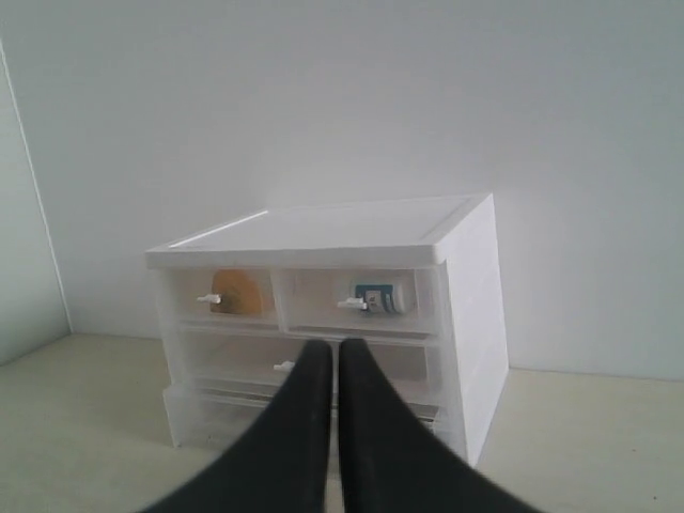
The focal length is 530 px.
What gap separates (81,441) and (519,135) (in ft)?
2.219

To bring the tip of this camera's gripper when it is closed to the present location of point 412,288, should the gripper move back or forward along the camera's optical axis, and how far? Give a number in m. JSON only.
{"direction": "forward", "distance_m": 0.360}

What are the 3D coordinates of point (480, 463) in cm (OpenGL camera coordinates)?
(14.1, -22.9, -53.4)

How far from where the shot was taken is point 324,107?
730mm

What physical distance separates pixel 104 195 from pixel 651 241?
867mm

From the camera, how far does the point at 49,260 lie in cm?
109.0

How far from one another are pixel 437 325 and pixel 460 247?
8.0 centimetres

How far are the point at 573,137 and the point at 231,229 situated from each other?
0.431 metres

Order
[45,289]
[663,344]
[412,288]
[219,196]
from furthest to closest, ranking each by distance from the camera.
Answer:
1. [45,289]
2. [219,196]
3. [663,344]
4. [412,288]

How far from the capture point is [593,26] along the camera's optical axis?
1.879ft

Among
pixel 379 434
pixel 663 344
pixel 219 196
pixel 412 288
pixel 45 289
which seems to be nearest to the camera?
pixel 379 434

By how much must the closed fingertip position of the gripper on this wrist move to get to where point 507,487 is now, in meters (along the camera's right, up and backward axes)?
(0.155, -0.202, -0.373)

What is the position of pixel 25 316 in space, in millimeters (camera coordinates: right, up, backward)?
(-615, -159, -1038)

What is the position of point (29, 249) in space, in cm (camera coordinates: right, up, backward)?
(-61.6, -2.8, -105.3)

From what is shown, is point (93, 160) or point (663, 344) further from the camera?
point (93, 160)

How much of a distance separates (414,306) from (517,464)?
196mm

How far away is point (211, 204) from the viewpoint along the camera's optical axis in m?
0.862

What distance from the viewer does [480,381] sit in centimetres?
56.2

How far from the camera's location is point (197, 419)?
24.98 inches

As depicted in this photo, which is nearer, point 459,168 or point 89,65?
point 459,168

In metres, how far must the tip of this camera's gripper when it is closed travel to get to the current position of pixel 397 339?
0.390

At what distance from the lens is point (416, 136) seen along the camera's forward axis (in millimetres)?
685

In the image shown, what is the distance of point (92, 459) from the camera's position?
648 mm

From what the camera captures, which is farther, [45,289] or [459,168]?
[45,289]

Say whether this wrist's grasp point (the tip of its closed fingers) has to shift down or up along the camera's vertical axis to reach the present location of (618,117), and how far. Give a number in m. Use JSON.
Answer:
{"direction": "up", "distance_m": 0.162}

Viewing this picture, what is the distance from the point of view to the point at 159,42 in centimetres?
82.3

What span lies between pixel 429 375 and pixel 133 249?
66.8 cm
